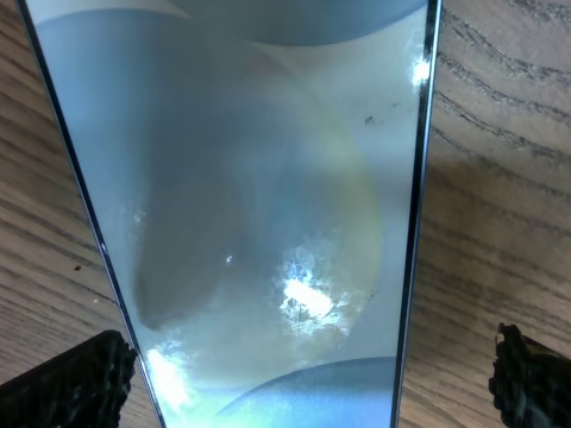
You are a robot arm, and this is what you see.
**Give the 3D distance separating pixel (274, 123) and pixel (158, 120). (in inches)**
about 1.0 in

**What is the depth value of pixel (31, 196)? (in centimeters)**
about 10.3 cm

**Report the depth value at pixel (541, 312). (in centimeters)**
about 10.2 cm

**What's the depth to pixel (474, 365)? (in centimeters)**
about 11.3 cm

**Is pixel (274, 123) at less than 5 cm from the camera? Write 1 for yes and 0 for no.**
0

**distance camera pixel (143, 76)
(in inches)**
about 3.2 in

